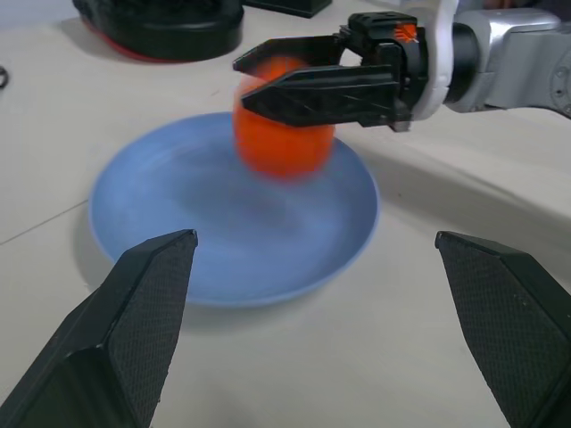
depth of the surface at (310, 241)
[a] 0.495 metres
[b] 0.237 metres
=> [b] 0.237 metres
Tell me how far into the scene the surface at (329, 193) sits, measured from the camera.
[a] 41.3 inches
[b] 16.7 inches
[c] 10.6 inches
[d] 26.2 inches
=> [c] 10.6 inches
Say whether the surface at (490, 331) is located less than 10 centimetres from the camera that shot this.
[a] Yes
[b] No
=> [a] Yes
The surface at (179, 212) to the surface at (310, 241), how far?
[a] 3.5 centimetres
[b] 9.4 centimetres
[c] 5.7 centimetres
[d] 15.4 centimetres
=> [b] 9.4 centimetres
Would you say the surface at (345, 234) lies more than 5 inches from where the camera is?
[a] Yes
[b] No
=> [a] Yes
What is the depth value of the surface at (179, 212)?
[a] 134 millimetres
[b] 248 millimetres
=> [b] 248 millimetres
